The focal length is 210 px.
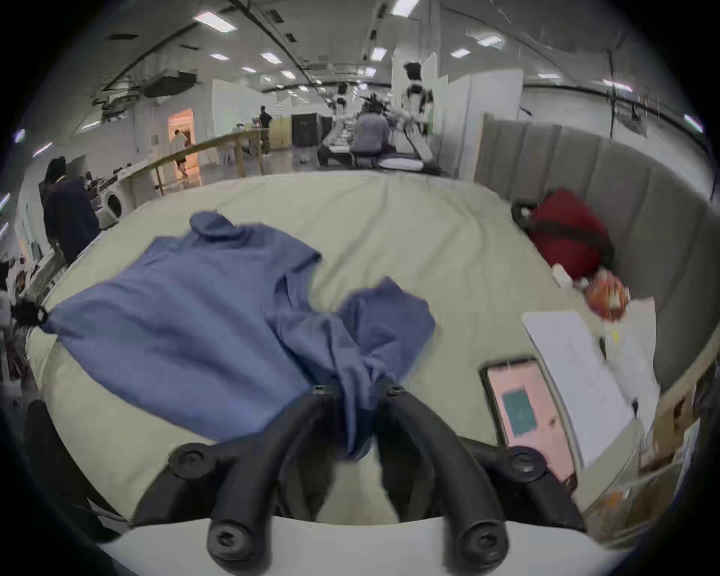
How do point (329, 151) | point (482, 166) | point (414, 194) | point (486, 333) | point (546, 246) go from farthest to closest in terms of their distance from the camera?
point (329, 151) → point (482, 166) → point (414, 194) → point (546, 246) → point (486, 333)

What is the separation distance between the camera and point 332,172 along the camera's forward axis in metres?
0.847

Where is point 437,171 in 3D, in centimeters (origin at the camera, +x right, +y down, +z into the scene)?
(86.2, -130.1, 203.4)

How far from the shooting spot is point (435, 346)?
0.200 meters

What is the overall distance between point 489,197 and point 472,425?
0.781 m

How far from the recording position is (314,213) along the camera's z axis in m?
0.449

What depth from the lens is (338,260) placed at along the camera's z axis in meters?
0.308

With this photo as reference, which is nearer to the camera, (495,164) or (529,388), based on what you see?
(529,388)

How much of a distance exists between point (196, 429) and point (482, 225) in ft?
1.935

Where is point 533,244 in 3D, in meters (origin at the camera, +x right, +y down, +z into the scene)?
(0.414, -0.105, 0.393)

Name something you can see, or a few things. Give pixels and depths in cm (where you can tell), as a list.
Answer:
- phone [527, 413]: 13.3 cm
- red bag [565, 234]
- shirt [186, 311]
- grey padded headboard [624, 186]

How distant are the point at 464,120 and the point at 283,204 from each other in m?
3.236

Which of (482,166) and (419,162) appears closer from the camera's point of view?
(482,166)

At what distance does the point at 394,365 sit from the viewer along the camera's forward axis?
164mm

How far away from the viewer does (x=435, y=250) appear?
1.108 ft

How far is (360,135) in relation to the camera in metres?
2.393

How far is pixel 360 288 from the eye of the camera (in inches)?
10.28

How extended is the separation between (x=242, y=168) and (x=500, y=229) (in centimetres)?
193.0
